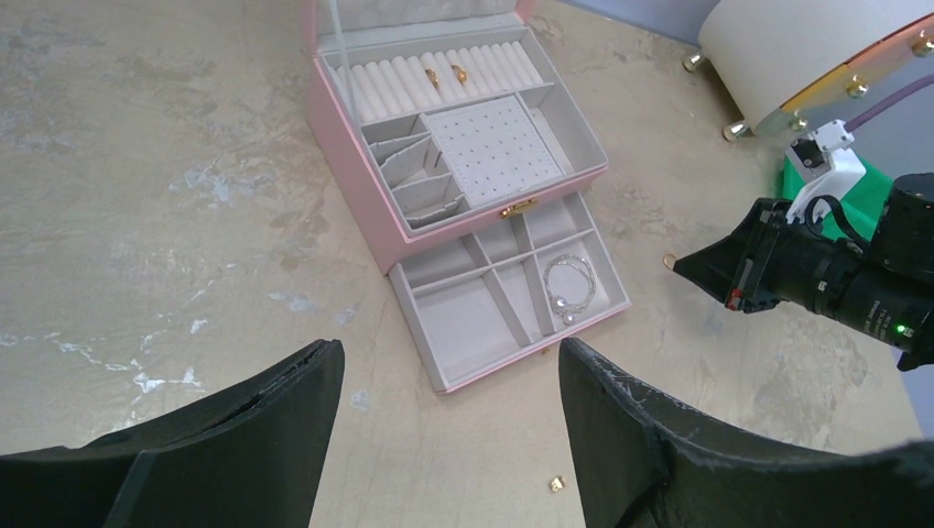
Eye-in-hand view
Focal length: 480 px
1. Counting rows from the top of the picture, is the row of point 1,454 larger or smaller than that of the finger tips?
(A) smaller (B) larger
B
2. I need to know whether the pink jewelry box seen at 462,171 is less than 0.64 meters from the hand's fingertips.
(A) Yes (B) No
A
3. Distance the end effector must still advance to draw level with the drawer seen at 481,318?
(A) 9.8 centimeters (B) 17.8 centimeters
B
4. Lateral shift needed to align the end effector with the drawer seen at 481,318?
Right: 1.5 centimeters.
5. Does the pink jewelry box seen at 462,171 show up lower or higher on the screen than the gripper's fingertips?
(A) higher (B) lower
A
